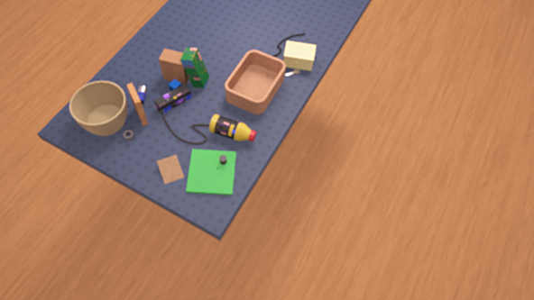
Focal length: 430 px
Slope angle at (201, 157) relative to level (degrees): 0
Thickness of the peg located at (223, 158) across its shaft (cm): 2.1
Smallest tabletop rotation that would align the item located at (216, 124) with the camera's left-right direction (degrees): 20
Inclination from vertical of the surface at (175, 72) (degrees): 0
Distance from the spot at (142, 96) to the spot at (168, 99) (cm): 8.4
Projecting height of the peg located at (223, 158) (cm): 1.9
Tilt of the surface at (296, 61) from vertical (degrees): 3
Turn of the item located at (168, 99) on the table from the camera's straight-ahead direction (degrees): 47
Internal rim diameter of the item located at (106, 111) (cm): 14.1
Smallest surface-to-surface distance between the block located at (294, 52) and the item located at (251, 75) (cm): 2.8
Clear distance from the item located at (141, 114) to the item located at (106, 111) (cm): 1.3
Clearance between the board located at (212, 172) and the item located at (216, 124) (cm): 3.1
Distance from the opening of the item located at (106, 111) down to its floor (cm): 8.1
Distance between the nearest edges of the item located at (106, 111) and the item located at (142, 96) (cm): 3.6
